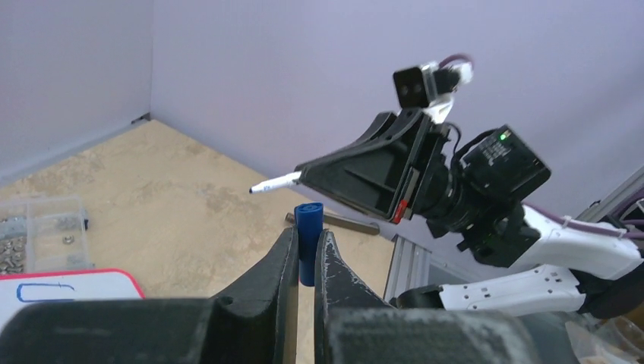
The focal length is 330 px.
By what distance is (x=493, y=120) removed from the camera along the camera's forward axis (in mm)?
618

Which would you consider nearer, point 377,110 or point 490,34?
point 490,34

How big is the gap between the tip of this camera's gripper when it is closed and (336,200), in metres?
0.12

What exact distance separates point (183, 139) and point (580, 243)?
0.82 meters

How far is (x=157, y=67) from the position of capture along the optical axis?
80.1 centimetres

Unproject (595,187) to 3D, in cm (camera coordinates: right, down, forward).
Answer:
(51.6, 0.5, 61.9)

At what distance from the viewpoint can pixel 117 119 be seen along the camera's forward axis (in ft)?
2.55

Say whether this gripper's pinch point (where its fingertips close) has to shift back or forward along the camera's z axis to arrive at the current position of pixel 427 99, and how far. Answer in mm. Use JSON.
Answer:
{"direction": "forward", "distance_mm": 158}

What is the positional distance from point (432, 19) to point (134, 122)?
73.8cm

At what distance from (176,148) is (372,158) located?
66.4 cm

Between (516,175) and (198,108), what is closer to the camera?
(516,175)

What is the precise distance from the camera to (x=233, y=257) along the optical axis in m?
0.61

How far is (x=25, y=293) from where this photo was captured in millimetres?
359

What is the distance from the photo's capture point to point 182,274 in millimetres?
551

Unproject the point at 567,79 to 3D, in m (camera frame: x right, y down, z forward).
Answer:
(0.407, -0.179, 0.546)

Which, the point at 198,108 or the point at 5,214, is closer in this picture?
the point at 5,214

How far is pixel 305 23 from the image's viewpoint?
64.0 centimetres

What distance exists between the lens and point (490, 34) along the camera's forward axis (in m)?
0.55

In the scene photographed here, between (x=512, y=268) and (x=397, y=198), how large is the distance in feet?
1.90

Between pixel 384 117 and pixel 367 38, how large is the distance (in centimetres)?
37.5

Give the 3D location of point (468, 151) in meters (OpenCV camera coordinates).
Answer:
(0.144, -0.034, 0.331)

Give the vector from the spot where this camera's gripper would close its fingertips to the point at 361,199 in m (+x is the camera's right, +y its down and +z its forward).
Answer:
(0.036, -0.012, 0.119)

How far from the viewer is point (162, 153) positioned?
2.490 feet

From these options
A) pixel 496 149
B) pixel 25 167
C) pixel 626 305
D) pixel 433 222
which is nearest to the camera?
pixel 496 149

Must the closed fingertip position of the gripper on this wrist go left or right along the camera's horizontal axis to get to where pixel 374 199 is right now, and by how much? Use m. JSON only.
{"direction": "right", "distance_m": 0.047}

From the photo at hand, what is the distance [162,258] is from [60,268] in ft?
0.46

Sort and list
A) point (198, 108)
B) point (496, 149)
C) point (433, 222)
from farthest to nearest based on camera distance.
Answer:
point (198, 108) → point (433, 222) → point (496, 149)
